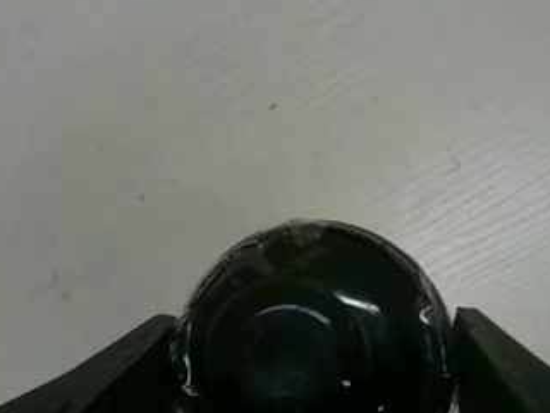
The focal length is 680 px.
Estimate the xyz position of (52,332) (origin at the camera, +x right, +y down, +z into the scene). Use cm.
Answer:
(-8.3, 4.7, 25.9)

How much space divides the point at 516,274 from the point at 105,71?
0.180 m

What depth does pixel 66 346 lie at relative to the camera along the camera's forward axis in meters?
0.256

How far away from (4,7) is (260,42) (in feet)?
0.367

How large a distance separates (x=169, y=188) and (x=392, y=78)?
0.315ft

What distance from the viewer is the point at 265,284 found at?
12.6 cm

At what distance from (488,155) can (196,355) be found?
0.160 m

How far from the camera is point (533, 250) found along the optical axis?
0.236 metres

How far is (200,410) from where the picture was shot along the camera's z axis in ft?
0.414

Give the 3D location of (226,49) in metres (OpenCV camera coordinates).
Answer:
(-0.019, -0.063, 0.277)

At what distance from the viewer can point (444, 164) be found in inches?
9.84

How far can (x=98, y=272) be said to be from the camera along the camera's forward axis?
262 millimetres

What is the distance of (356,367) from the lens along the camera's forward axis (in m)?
0.119

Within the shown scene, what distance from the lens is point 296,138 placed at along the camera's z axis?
10.32 inches

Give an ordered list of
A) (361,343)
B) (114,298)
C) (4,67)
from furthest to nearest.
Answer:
1. (4,67)
2. (114,298)
3. (361,343)

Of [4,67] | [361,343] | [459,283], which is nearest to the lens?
[361,343]

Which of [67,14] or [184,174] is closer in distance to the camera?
[184,174]

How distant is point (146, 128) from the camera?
274 millimetres

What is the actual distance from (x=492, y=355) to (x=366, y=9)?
19.2 centimetres

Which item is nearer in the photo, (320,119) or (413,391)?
(413,391)

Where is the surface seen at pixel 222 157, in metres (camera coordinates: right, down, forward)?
(-0.020, -0.019, 0.265)

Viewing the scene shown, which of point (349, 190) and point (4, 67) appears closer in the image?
point (349, 190)
